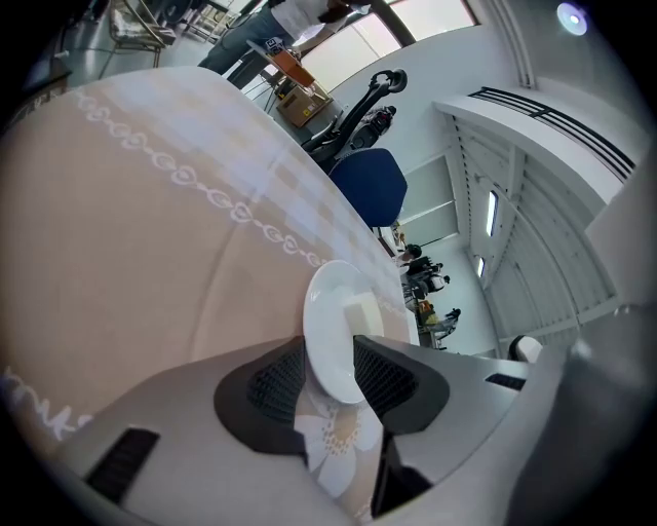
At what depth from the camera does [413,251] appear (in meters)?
1.840

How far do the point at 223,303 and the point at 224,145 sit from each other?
136 mm

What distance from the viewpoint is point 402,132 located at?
2.382 metres

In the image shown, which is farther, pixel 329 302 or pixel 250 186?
pixel 329 302

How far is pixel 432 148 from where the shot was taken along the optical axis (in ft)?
8.366

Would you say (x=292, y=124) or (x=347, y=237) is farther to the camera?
(x=292, y=124)

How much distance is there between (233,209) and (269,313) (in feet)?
0.262

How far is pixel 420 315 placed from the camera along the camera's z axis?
3.526 m

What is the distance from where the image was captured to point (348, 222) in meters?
0.261

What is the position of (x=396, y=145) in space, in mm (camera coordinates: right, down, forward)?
(1392, -2423, 2634)

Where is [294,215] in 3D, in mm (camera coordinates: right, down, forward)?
(-37, -48, 155)

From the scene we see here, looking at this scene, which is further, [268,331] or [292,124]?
[292,124]

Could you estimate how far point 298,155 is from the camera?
0.200 meters

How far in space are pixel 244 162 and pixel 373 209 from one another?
0.777 metres

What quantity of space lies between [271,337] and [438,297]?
5.557 metres

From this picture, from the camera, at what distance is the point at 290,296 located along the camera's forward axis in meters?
0.117

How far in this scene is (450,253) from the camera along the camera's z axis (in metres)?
4.684
